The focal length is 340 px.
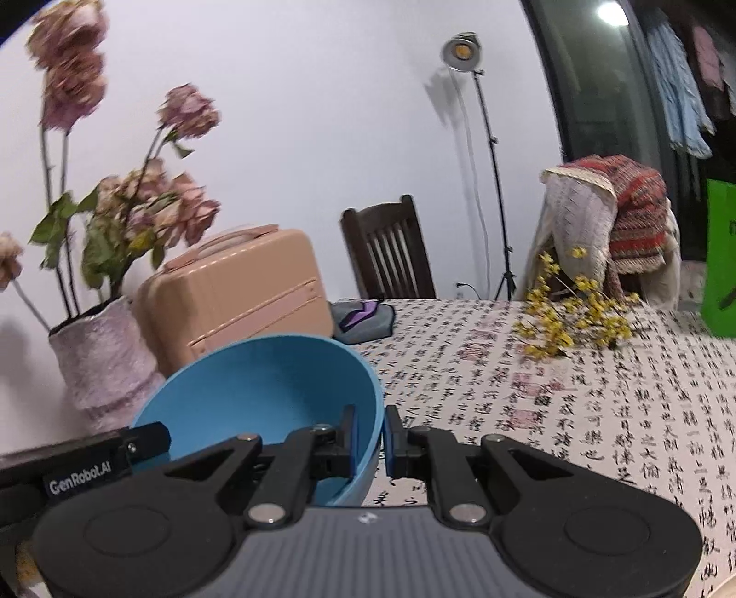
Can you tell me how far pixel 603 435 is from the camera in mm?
313

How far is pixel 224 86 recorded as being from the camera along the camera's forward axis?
1.910 feet

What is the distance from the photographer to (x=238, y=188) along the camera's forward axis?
0.668 metres

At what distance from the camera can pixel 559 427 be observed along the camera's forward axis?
0.348 metres

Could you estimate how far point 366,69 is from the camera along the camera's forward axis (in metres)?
1.008

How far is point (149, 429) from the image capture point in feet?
0.507

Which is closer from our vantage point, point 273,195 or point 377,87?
point 273,195

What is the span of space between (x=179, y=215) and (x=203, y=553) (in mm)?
356

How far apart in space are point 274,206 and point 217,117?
1.088ft

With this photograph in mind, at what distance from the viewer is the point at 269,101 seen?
69.7cm

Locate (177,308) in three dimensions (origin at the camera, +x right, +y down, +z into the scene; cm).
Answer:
(-26.3, -3.1, 41.7)

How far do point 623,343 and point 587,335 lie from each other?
70 millimetres

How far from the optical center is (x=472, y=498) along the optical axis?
0.061 metres

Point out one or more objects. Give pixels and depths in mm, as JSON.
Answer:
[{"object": "grey pouch", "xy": [363, 317], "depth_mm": 738}, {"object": "bowl", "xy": [258, 391], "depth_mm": 214}]

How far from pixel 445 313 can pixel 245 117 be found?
652 mm

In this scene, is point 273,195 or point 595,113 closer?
point 273,195

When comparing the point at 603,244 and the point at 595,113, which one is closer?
the point at 603,244

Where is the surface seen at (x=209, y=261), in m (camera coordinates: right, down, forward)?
(-0.233, -0.101, 0.451)
